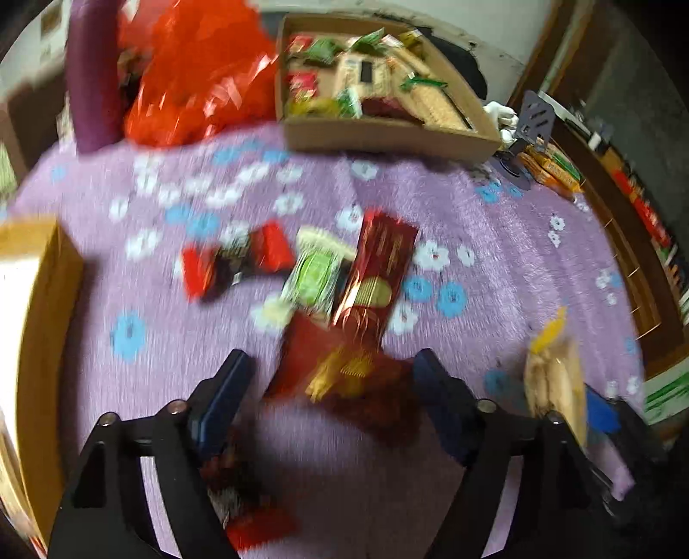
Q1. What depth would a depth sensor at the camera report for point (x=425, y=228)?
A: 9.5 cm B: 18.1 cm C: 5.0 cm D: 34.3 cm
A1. B

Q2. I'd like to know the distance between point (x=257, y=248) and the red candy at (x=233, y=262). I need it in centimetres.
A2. 1.4 cm

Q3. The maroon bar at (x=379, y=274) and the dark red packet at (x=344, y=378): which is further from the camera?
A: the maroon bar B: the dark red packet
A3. A

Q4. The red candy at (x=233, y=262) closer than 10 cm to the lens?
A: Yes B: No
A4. B

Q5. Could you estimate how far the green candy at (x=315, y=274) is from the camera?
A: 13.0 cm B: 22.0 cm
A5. A

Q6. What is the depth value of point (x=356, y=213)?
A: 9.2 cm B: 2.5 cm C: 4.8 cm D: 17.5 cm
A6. D

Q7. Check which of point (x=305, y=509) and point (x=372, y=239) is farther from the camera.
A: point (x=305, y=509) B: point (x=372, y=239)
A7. B

